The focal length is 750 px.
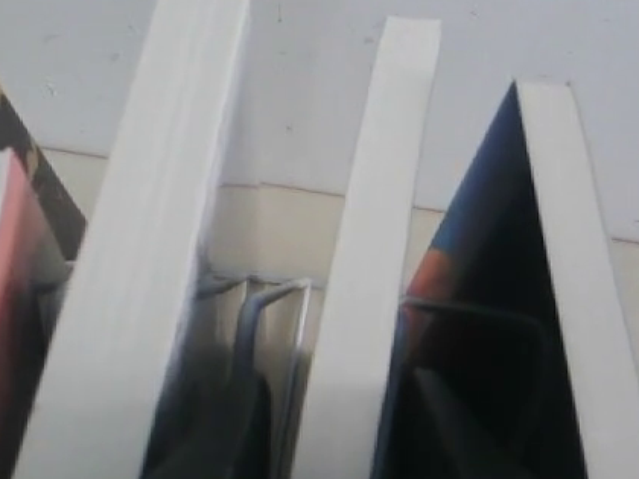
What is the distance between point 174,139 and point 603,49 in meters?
0.19

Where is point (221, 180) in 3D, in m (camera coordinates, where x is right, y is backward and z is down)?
(-0.017, -0.129, -0.010)

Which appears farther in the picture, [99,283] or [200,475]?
[99,283]

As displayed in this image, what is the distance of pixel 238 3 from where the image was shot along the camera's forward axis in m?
0.15

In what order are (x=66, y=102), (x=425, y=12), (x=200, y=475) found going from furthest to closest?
(x=66, y=102)
(x=425, y=12)
(x=200, y=475)

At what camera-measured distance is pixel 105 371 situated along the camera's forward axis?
108 mm

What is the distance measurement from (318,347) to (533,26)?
0.606 feet

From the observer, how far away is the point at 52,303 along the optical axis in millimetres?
144

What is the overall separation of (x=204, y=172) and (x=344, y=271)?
0.03 m

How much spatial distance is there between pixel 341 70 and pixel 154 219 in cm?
18.8

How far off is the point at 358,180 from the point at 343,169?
0.22 meters

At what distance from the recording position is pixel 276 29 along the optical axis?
0.932ft

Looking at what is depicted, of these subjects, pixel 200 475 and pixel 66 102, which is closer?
pixel 200 475

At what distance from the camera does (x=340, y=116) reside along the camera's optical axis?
319mm

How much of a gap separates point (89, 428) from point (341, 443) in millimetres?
35

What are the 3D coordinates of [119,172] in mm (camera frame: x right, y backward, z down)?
(-33, -125, -11)

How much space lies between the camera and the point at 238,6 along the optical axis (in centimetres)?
14.8

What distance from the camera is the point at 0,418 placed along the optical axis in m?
0.12

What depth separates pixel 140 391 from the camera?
0.11m

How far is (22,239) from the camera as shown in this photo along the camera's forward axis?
13.0cm

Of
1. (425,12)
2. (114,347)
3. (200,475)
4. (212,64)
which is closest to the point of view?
(200,475)

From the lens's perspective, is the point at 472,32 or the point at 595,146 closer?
the point at 472,32

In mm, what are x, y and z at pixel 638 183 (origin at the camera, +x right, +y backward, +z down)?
(136, -318, -24)
